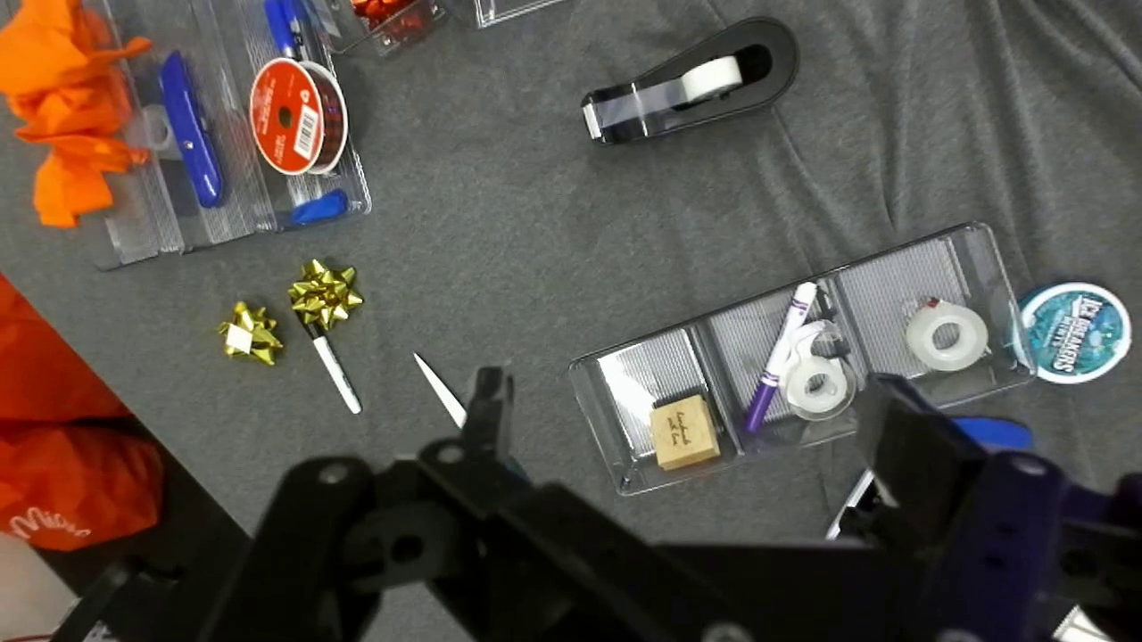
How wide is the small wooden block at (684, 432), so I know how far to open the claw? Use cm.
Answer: about 5.5 centimeters
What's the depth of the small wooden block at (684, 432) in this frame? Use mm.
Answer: about 565 millimeters
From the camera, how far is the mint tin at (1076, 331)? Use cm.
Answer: about 51.2 centimeters
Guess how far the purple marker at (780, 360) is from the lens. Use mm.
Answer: about 566 millimeters
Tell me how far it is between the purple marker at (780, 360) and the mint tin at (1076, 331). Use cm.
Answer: about 22.2 centimeters
